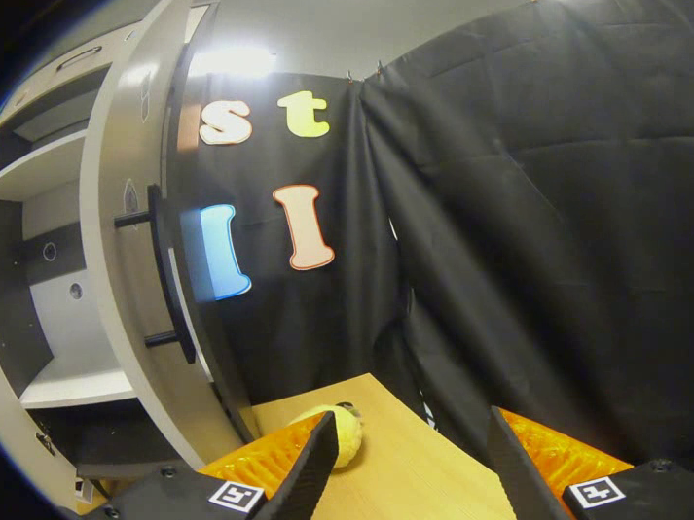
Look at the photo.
Q1. From the camera, how far is the spot at [241, 272]? Report lengths in centimetres. Return JSON.
A1. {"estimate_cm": 84.9}

Q2. Given the spot at [308, 61] and the spot at [226, 86], return the one farther from the camera. Return JSON.
A2. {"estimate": "spot at [308, 61]"}

Q3. Can you tell how far the spot at [652, 395] is from the camera? Report lengths in centimetres. Return JSON.
A3. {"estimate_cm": 33.6}

Q4. quick q: the spot at [342, 244] under 200 centimeters from the cam? Return JSON.
A4. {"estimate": true}

Q5. Could you work out the distance between the spot at [342, 244] and the spot at [374, 415]? Report lengths in centimetres. Return JSON.
A5. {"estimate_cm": 60.9}

Q6. Not the pixel distance, the real one: how far is the spot at [226, 86] from the spot at [241, 272]? Report lengths in centimetres. Return JSON.
A6. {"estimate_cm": 77.3}

